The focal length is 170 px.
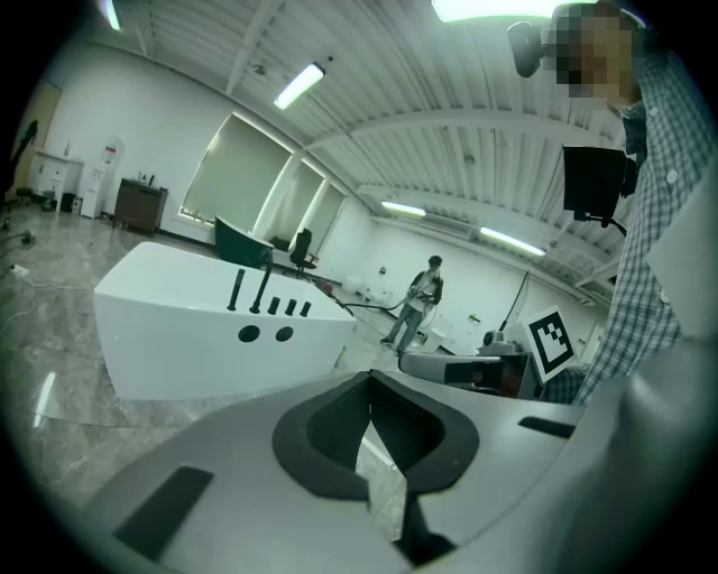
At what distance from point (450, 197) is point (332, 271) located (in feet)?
12.885

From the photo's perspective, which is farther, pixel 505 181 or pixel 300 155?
pixel 300 155

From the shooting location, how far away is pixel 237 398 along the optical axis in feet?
2.570

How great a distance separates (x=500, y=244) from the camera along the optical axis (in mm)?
3375

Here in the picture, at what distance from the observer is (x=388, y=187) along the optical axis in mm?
3736

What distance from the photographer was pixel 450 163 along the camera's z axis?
6.724ft

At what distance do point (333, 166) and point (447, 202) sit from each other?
9.289 feet

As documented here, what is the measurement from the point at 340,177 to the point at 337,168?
0.251 meters

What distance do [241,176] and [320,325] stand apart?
12.417ft

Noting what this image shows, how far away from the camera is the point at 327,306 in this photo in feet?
4.633

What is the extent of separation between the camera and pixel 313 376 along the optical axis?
132.7cm

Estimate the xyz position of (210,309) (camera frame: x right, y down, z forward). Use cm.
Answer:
(-64.7, 11.5, 57.1)

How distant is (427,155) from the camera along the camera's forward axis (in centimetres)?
216.9

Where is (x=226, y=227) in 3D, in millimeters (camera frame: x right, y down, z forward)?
(-2416, -992, 2435)

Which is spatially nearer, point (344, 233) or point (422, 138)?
point (422, 138)

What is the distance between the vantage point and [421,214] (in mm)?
3957

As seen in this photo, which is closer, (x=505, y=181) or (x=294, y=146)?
(x=505, y=181)
